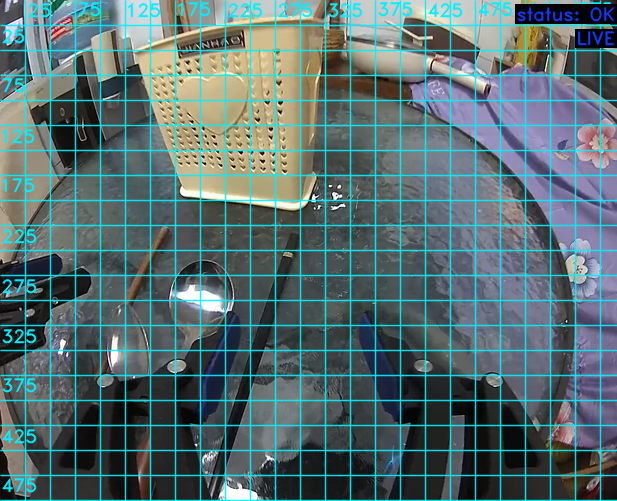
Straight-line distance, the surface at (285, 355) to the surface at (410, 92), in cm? around 74.3 cm
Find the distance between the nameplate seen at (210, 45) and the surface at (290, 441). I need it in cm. around 24.2 cm
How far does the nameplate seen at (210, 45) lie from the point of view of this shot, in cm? around 11.8 cm
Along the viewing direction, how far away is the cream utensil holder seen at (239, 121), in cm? around 16.5 cm
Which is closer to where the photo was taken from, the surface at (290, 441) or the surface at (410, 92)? the surface at (290, 441)
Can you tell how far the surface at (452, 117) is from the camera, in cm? around 55.1 cm
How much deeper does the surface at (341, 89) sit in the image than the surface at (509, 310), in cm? around 36.2 cm
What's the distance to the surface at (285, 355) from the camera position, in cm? around 14.3 cm
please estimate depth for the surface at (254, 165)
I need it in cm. around 19.6 cm
